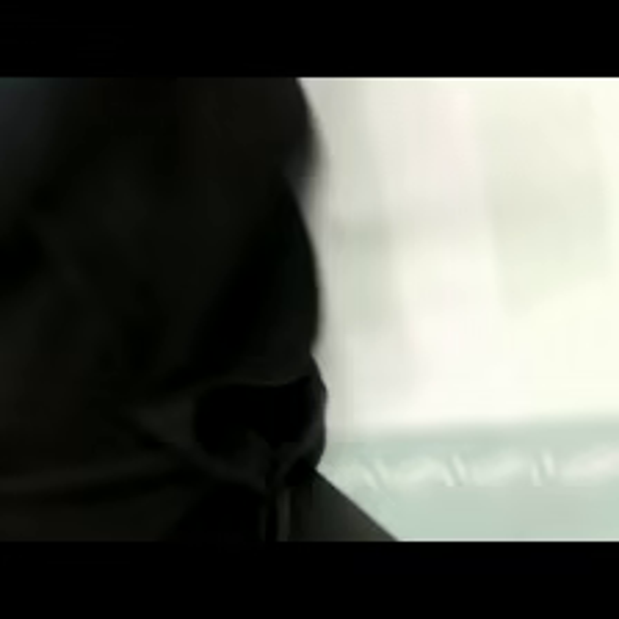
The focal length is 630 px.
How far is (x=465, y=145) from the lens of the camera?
0.784 feet

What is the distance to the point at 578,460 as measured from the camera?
247mm

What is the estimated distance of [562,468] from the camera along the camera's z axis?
25.0 cm

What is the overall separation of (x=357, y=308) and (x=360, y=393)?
0.128ft

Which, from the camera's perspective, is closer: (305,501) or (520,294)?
(305,501)

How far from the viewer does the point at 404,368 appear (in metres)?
0.27

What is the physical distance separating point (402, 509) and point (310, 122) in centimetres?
17.4

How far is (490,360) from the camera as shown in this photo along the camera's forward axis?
25.5 cm

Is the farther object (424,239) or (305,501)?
(424,239)

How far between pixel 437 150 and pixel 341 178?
1.63 inches

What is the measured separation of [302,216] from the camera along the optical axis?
0.919 feet

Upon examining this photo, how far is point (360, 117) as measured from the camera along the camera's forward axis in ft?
0.84

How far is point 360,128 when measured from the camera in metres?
0.26

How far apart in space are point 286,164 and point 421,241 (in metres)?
0.07

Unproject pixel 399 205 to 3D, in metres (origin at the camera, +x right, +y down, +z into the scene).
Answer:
(0.053, -0.056, 0.257)

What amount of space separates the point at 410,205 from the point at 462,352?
0.208 ft

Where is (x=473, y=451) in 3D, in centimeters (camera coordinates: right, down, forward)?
(8.6, 4.5, 26.5)

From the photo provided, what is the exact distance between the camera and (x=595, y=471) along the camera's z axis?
244mm

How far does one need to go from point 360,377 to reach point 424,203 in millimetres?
80

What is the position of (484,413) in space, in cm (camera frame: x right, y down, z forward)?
(8.9, 2.8, 26.0)
